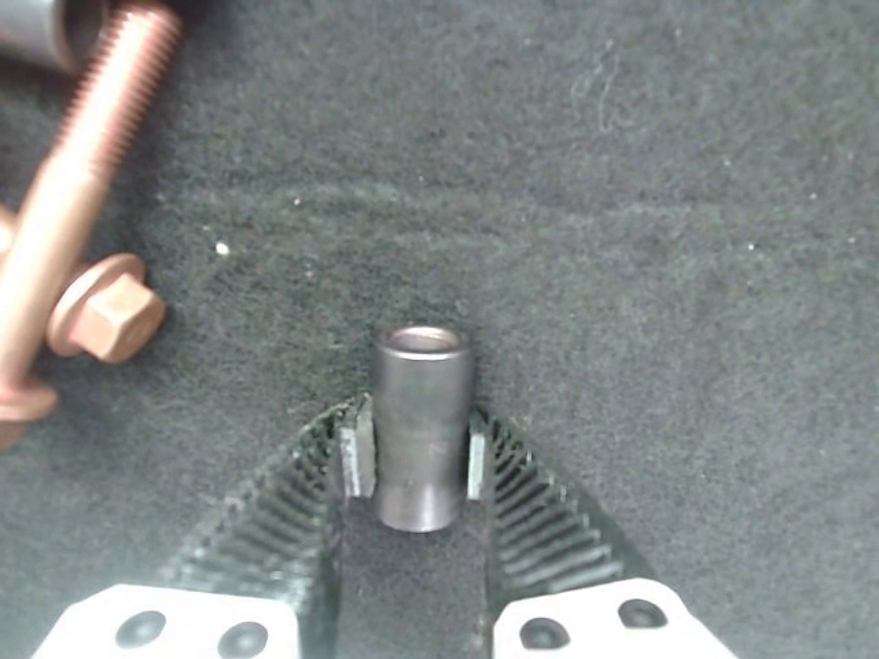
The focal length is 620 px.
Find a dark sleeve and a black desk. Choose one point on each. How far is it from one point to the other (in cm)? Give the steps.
Dark sleeve: pixel (422, 372), depth ≈ 10.3 cm
Black desk: pixel (659, 205), depth ≈ 10.6 cm
Gap across the image ≈ 4.9 cm
Depth gap = 10.6 − 10.3 = 0.3 cm
Straight-line distance = √(gap across the image² + depth gap²) = √(4.9² + 0.3²) = 4.9 cm
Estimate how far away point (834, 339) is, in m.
0.112
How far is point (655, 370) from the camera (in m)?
0.116
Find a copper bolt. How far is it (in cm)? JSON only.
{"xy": [77, 180], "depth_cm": 9.5}
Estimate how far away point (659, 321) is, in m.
0.113
